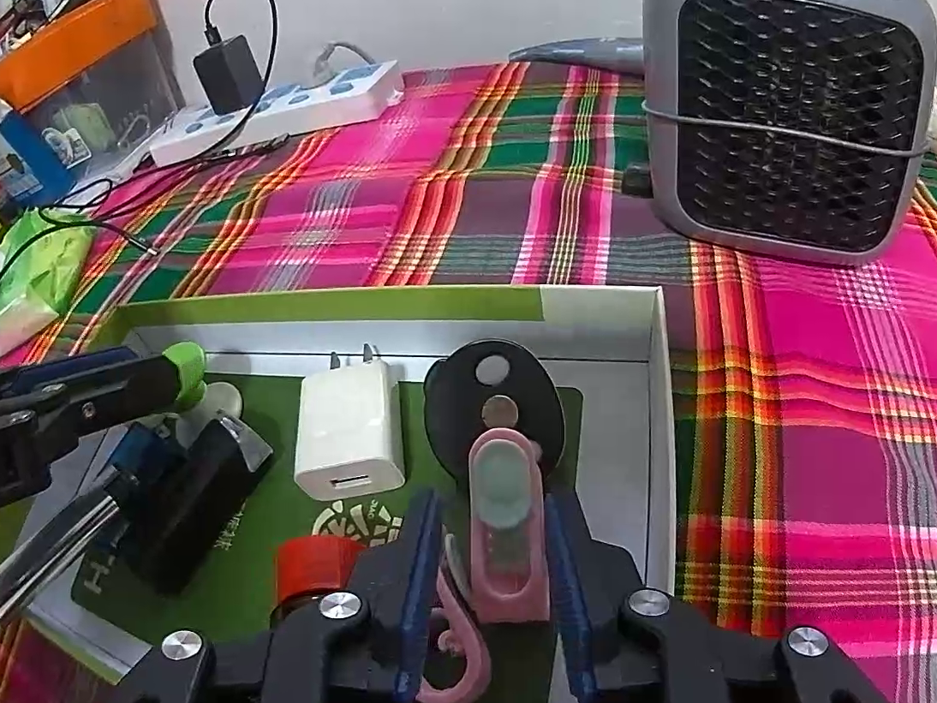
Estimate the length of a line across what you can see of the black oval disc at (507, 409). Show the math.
Real size ≈ 4.0 cm
Endpoints: (424, 423), (560, 401)
Size in pixels = √((560 - 424)² + (423 - 401)²) = 138 px
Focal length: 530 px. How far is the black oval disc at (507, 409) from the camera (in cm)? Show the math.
Depth = focal length · real size / size in pixels = 530 · 4.0 / 138 = 15.4 cm
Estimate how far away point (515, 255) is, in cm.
22.8
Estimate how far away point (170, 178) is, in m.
0.391
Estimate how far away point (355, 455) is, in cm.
14.8
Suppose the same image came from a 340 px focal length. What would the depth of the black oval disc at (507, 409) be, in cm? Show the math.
Depth = focal length · real size / size in pixels = 340 · 4.0 / 138 = 9.9 cm
